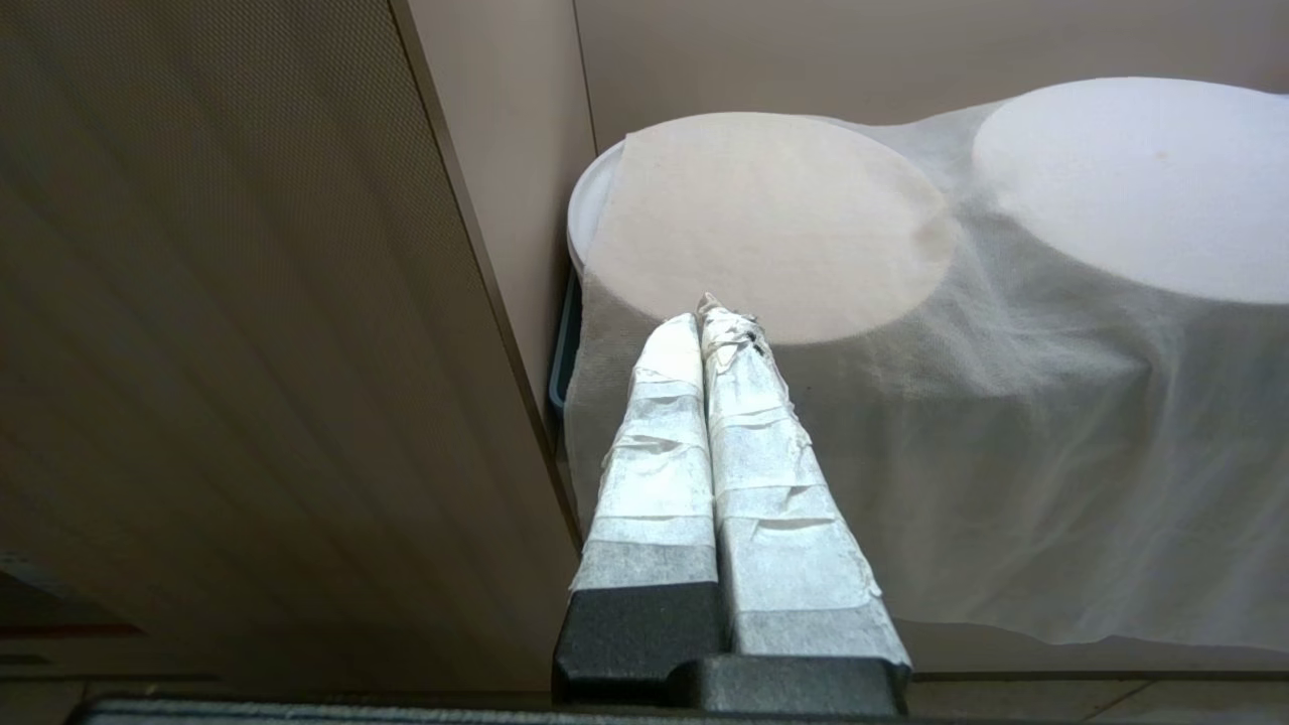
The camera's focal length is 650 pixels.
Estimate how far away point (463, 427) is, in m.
0.35
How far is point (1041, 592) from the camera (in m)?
0.47
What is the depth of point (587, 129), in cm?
55.4
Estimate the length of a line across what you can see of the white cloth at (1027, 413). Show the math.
Real size: about 40.3 cm
Edges: (1027, 97), (1027, 633)
Apparent size = 633 - 97 = 536 px
